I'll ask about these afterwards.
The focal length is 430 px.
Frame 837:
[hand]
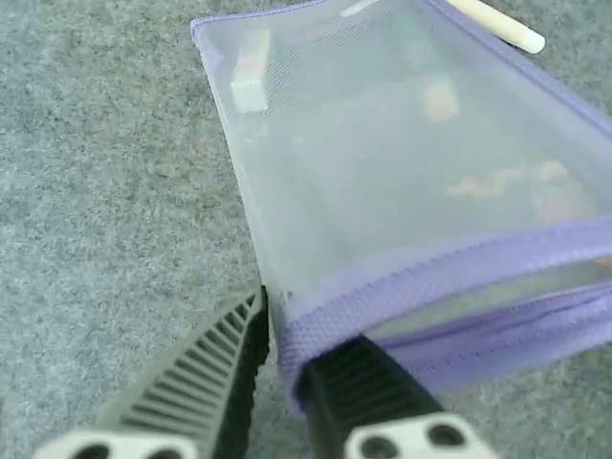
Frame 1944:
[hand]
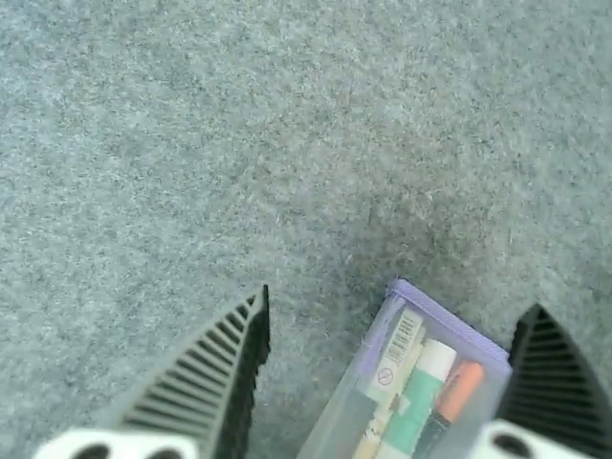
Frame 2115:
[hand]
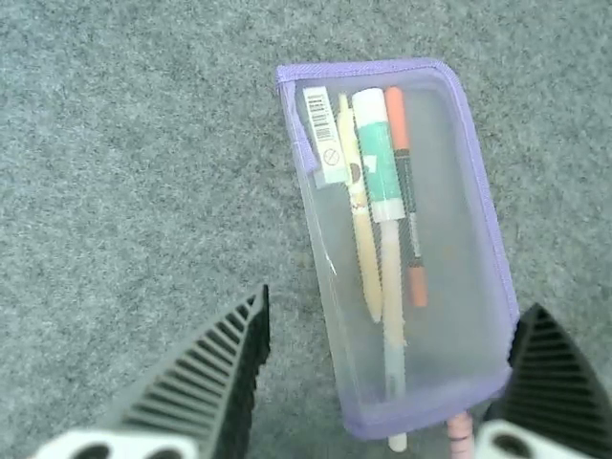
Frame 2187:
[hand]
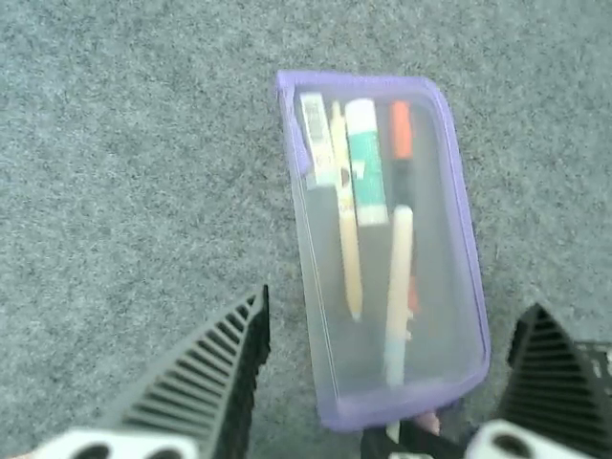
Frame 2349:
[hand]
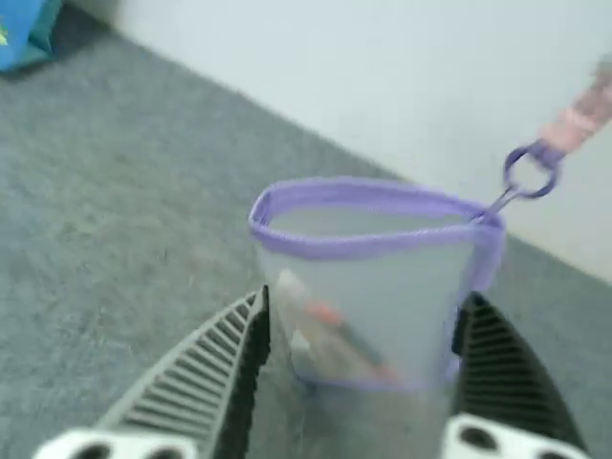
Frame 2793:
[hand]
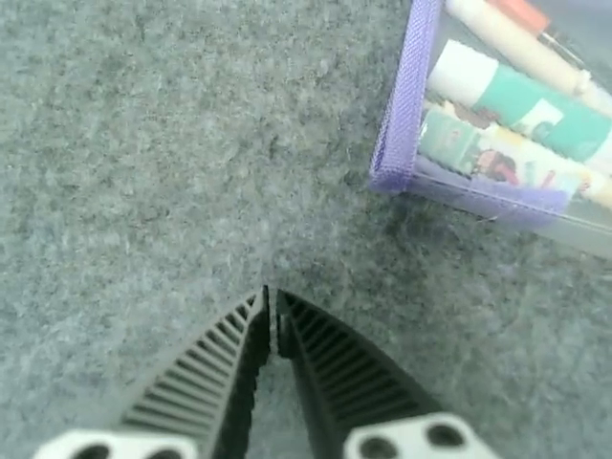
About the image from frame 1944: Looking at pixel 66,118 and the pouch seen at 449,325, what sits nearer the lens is pixel 66,118.
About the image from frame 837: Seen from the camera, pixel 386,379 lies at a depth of 0.090 meters.
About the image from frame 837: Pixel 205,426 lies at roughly 0.079 meters from the camera.
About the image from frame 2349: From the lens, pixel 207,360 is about 0.097 meters away.
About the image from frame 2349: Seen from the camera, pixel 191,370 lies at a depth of 0.095 meters.
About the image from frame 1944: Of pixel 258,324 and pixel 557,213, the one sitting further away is pixel 557,213.
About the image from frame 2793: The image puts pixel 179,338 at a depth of 0.143 meters.
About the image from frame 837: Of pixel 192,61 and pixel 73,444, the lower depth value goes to pixel 73,444.
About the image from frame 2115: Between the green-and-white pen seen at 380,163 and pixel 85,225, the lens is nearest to pixel 85,225.
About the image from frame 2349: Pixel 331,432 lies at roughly 0.345 meters from the camera.
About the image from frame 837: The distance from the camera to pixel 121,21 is 0.241 meters.
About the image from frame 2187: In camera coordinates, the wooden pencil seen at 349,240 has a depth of 0.283 meters.
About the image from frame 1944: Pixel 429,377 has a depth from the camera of 0.284 meters.
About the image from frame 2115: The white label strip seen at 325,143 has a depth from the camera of 0.269 meters.
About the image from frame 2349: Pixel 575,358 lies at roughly 0.519 meters from the camera.
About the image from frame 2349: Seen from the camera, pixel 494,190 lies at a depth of 0.569 meters.
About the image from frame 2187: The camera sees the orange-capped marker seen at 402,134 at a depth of 0.299 meters.
